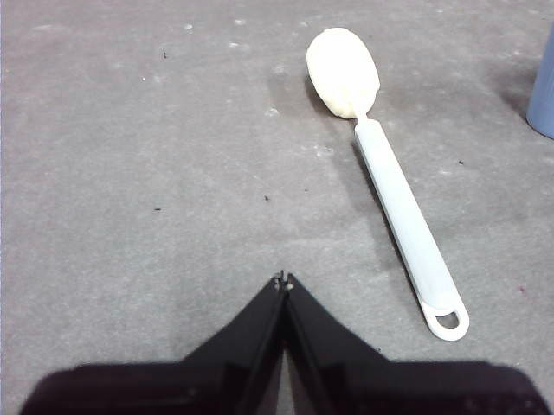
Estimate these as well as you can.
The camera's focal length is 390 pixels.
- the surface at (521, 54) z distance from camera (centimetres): 42.1
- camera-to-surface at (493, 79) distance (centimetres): 38.0
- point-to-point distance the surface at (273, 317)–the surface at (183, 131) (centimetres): 25.5
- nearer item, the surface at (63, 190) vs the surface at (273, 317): surface at (273, 317)
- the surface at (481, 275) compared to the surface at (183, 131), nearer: surface at (481, 275)
